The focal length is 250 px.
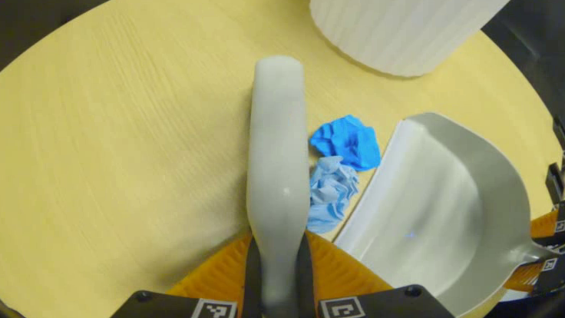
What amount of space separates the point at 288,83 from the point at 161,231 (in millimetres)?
161

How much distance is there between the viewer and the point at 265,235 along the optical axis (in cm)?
12.3

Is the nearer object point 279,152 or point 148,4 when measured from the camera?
point 279,152

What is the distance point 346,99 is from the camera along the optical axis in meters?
0.230

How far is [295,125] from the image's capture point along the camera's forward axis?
0.444 feet

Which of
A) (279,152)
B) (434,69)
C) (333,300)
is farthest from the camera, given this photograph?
(434,69)

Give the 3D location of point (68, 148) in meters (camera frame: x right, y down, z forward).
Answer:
(-0.214, -0.001, 0.178)

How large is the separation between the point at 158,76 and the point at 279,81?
14.9 cm

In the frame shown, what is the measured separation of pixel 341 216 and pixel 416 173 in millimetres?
101

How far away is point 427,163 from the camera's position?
0.731ft

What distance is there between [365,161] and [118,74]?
269 mm

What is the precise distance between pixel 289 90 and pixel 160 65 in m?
0.164

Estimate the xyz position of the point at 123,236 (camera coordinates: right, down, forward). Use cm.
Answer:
(-13.1, 8.0, 16.8)

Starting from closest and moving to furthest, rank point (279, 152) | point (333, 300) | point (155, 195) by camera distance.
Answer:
point (333, 300)
point (279, 152)
point (155, 195)

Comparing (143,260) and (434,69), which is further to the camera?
(434,69)

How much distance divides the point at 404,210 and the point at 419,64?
0.560ft

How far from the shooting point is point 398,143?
226 mm

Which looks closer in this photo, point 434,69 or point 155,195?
point 155,195

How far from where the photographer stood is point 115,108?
7.75 inches

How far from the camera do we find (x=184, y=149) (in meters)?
0.197

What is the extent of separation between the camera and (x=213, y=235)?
0.594 feet

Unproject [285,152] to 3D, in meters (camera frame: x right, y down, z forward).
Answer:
(0.002, -0.004, 0.129)

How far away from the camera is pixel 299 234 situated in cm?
12.5
